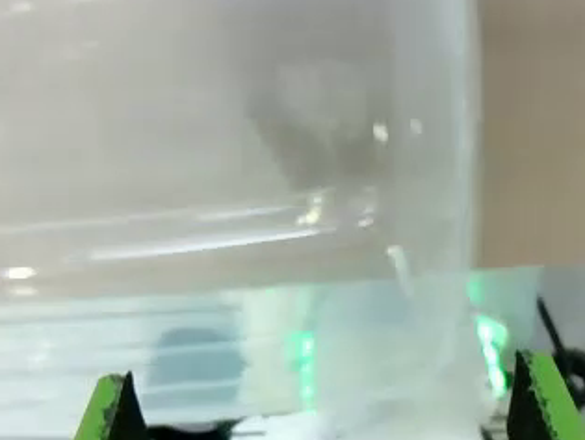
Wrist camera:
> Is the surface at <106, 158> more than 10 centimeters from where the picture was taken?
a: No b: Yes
b
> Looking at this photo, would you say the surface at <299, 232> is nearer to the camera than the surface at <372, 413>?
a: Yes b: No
a
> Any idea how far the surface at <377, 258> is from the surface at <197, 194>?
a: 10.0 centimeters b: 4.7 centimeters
a
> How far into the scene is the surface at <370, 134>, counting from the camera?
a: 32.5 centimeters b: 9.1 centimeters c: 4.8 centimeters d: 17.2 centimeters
a
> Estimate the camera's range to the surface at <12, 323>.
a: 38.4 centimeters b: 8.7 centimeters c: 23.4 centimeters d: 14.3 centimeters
a
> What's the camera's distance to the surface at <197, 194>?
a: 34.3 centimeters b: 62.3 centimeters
a
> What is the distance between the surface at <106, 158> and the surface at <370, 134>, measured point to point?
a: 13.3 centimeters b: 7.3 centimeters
a
